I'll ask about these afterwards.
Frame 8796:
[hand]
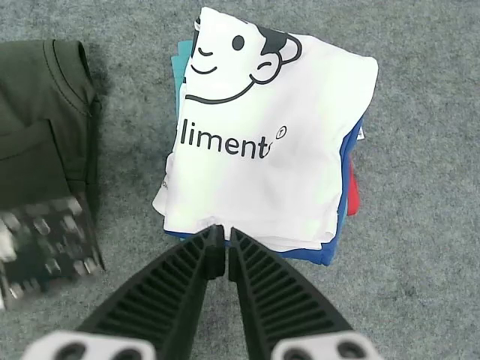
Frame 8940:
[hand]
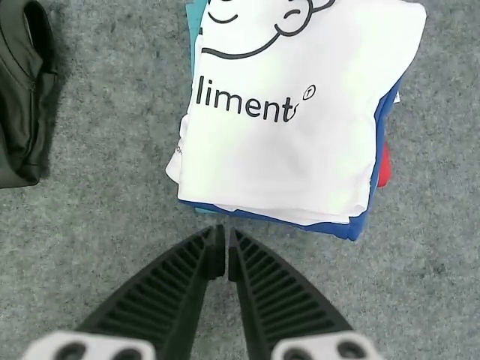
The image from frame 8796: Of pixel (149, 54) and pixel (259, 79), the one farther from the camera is pixel (149, 54).
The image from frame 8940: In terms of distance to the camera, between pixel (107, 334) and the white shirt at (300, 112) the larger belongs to the white shirt at (300, 112).
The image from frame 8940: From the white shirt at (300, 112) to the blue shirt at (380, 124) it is 0.057 meters.
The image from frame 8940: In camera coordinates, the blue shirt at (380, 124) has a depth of 0.236 meters.
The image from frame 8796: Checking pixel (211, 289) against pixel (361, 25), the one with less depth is pixel (211, 289).
